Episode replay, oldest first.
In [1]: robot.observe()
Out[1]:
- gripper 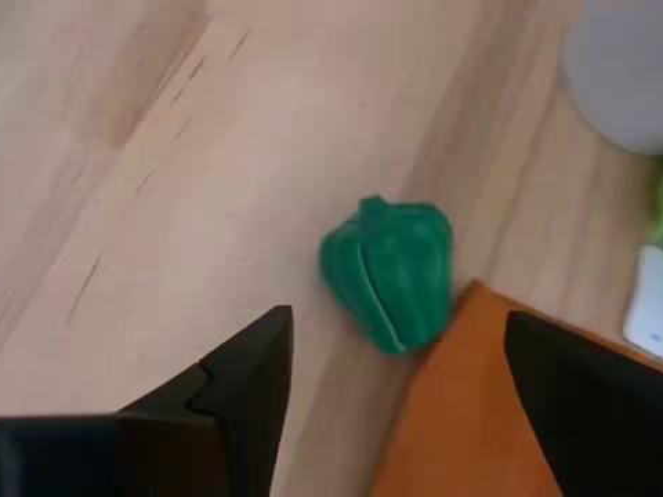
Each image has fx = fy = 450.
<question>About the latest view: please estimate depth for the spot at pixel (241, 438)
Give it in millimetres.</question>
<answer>~68 mm</answer>
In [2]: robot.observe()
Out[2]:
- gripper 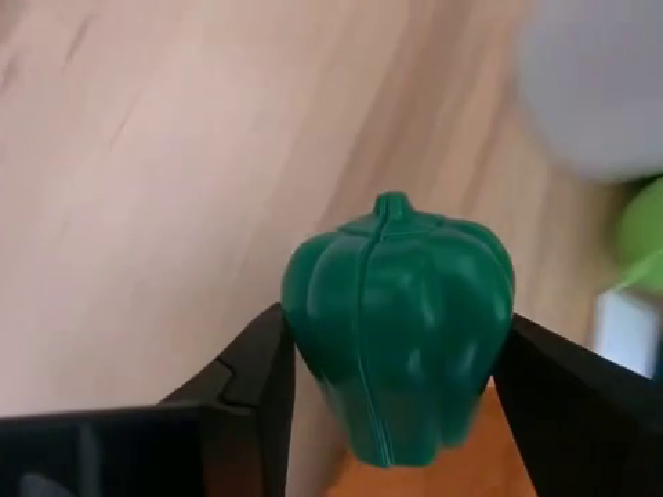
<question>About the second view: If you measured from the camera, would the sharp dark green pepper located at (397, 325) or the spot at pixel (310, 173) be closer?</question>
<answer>the sharp dark green pepper located at (397, 325)</answer>
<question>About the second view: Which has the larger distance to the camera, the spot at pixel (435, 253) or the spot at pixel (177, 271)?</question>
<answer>the spot at pixel (177, 271)</answer>
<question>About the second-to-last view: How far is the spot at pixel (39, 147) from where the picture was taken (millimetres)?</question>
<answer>~184 mm</answer>
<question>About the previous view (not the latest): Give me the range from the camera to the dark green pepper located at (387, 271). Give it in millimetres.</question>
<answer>~154 mm</answer>
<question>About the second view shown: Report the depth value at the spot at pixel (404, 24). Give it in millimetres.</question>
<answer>~182 mm</answer>
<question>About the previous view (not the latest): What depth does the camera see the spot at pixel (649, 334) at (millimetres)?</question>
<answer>~207 mm</answer>
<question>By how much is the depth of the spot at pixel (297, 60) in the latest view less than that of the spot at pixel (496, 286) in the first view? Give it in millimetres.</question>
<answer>35 mm</answer>
